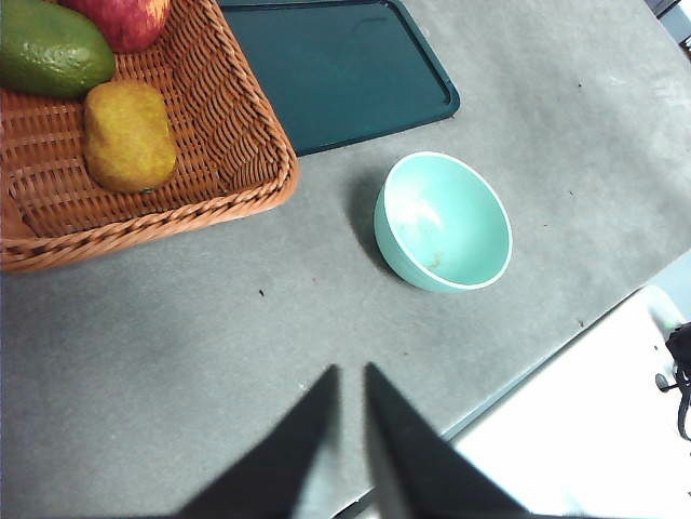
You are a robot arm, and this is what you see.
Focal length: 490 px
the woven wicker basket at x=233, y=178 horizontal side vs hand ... left
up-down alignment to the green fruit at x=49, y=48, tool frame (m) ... up by 0.09
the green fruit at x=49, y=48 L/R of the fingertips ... left
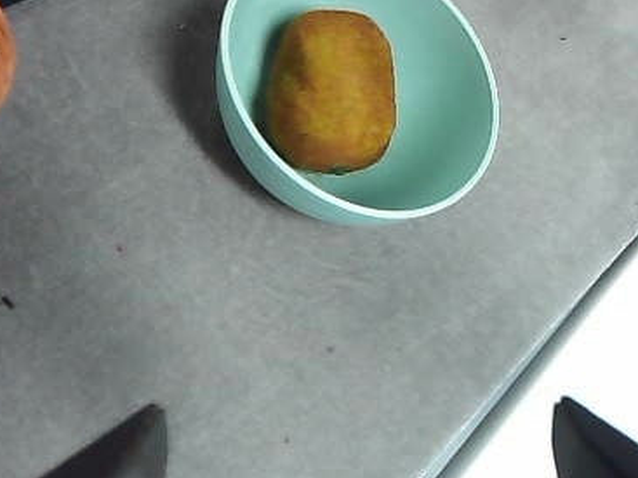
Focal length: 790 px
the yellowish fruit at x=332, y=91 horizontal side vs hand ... left
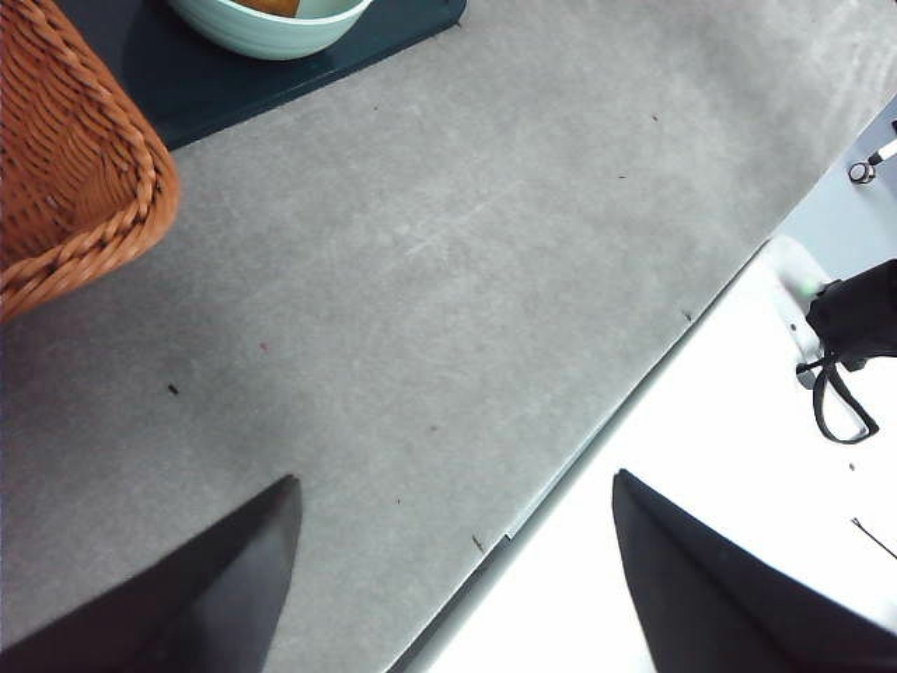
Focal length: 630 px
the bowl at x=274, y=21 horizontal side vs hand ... left
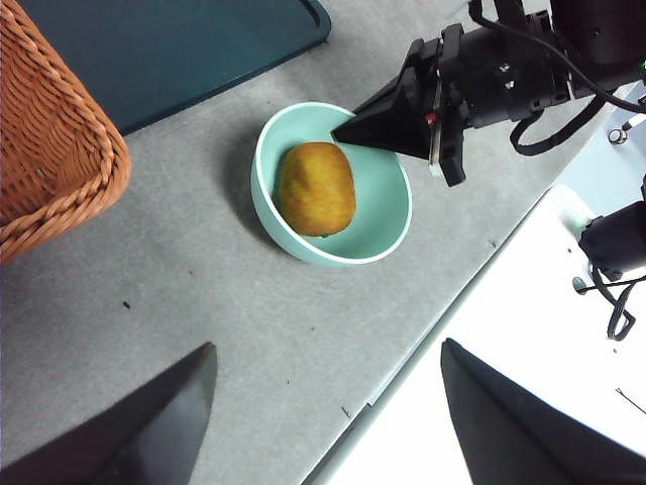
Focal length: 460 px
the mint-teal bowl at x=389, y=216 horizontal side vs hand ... right
